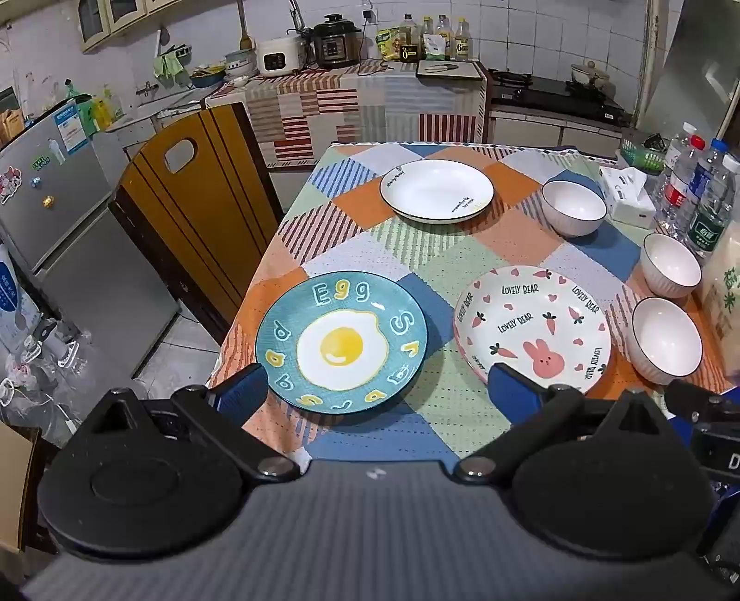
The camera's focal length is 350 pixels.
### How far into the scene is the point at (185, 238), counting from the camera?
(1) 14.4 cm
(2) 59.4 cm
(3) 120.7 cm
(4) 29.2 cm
2

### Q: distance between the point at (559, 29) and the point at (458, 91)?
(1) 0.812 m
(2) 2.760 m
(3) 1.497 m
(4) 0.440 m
1

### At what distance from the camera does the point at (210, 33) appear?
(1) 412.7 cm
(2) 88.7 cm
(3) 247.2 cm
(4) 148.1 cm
4

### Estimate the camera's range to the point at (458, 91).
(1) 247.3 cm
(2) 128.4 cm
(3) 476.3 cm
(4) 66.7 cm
2

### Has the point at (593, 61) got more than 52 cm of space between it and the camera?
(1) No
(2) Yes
2

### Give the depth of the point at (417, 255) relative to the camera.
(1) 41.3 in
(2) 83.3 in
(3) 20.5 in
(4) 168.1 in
3

